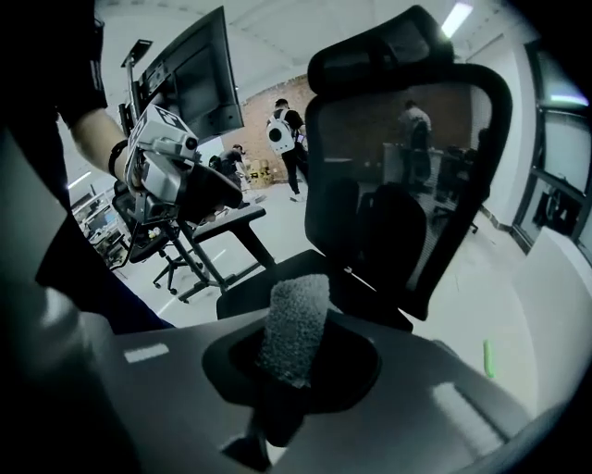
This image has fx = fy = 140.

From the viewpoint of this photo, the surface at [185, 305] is 97.3 cm away.
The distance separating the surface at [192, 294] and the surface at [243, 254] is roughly 65.5 cm.
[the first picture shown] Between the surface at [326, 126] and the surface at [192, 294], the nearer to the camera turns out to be the surface at [326, 126].
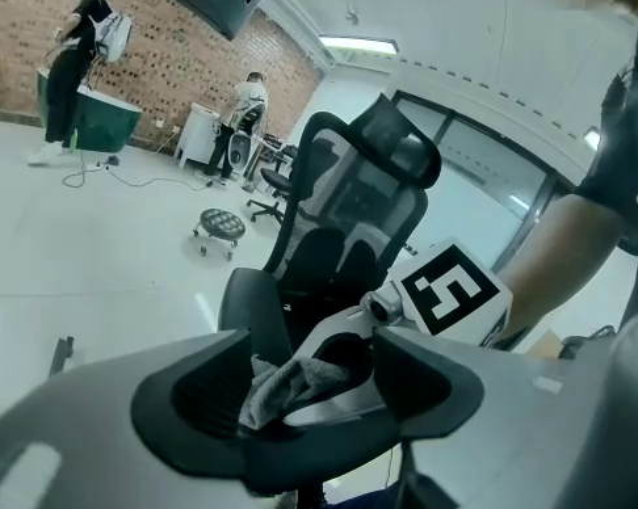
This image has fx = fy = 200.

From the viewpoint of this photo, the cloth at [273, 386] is 14.3 cm away.
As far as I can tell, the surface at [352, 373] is 15.7 cm from the camera.
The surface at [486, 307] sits 10.2 cm from the camera.
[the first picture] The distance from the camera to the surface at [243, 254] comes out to 147.2 cm.
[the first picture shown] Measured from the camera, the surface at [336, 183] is 37.7 cm away.
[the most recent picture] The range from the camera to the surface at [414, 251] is 275.4 cm.
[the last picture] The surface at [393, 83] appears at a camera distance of 239.1 cm.
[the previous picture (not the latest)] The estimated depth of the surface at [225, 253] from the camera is 153.9 cm.
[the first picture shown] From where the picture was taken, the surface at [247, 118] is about 298.7 cm away.
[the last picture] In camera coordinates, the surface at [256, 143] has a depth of 267.0 cm.
